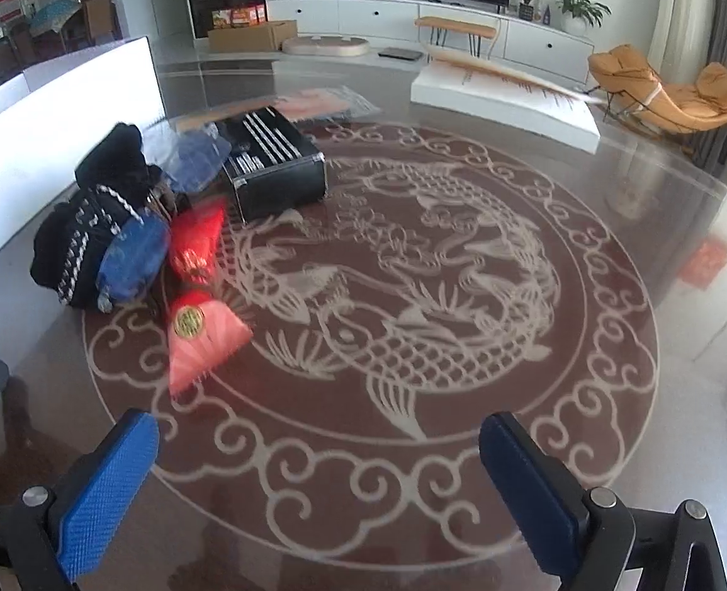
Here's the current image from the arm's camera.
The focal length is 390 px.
Does the camera see pixel (321, 107) at a greater distance than pixel (454, 406)?
Yes.
So is pixel (420, 454) further from the camera than 60 mm, would you say?
Yes.
In this picture, how far from the camera is pixel (404, 326) in millimetres?
185 mm.
Is pixel (29, 61) farther from the camera than pixel (210, 351)?
Yes.
How far is pixel (260, 171) from me, looking through this camera in millimetres?
210 mm.
